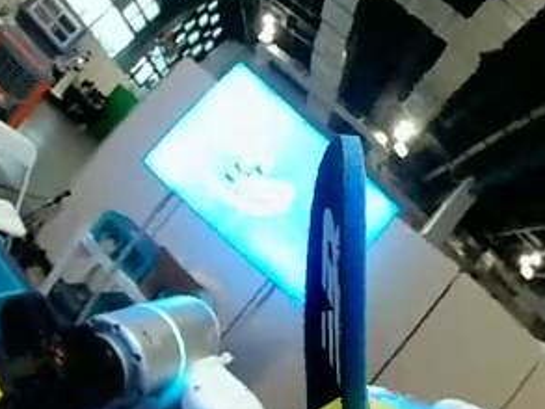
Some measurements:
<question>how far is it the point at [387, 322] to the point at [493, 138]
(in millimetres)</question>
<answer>Approximately 6659mm.</answer>
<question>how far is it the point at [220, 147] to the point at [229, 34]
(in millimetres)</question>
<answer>Approximately 9817mm.</answer>
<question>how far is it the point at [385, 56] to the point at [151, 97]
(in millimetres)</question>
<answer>Approximately 6792mm.</answer>
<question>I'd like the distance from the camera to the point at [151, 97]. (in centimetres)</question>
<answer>I'd say 257.8cm.</answer>
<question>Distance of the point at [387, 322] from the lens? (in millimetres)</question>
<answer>Its depth is about 1996mm.</answer>
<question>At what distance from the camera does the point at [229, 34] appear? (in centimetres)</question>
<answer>1039.5cm, roughly.</answer>
